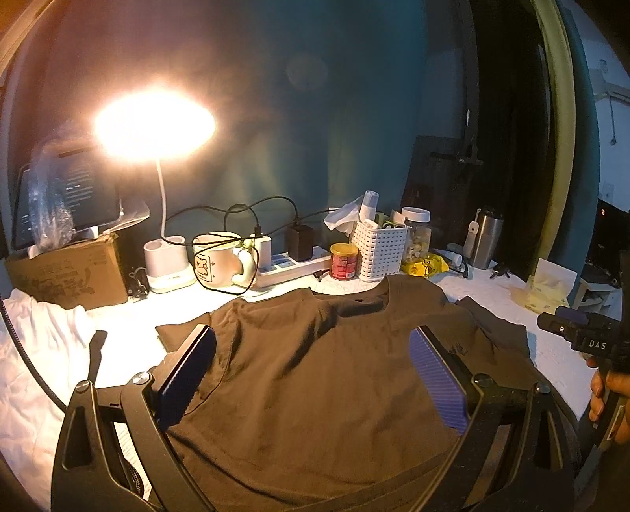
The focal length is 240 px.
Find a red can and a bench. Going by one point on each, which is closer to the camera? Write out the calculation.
Red can: at (343, 261), depth ≈ 47.7 cm
Bench: at (118, 347), depth ≈ 25.1 cm
Comparison: 25.1 < 47.7
Answer: bench
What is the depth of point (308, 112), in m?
0.374
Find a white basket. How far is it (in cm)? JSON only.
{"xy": [378, 252], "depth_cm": 46.9}
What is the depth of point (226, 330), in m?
0.301
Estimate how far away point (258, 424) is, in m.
0.203
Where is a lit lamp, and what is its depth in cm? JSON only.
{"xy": [154, 126], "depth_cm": 24.4}
